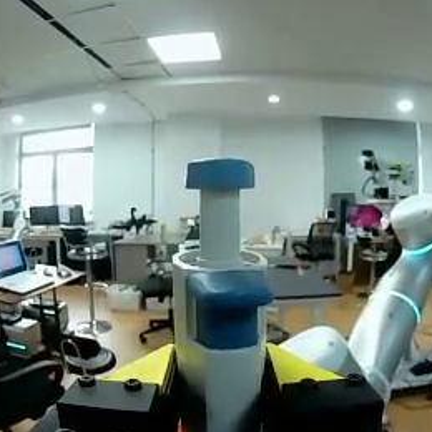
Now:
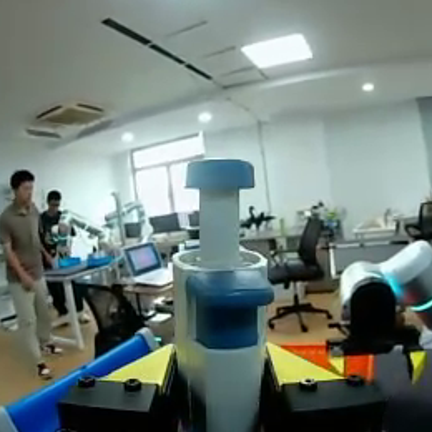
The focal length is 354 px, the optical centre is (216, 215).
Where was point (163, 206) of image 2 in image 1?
[45, 197]
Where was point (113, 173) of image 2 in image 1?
[0, 156]
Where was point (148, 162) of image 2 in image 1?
[36, 148]
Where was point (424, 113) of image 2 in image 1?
[327, 133]
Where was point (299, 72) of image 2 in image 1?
[205, 73]
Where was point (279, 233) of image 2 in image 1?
[160, 239]
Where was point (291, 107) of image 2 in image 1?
[190, 109]
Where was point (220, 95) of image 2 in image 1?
[117, 86]
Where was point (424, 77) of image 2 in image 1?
[335, 97]
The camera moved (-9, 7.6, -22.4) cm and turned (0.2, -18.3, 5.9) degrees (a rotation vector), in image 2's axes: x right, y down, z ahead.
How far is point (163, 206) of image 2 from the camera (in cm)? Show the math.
In image 1: (45, 197)
Lens distortion: too large to triangulate
Estimated depth ≈ 618.3 cm
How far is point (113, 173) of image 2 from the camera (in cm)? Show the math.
In image 1: (0, 156)
Lens distortion: too large to triangulate
Estimated depth ≈ 634.2 cm
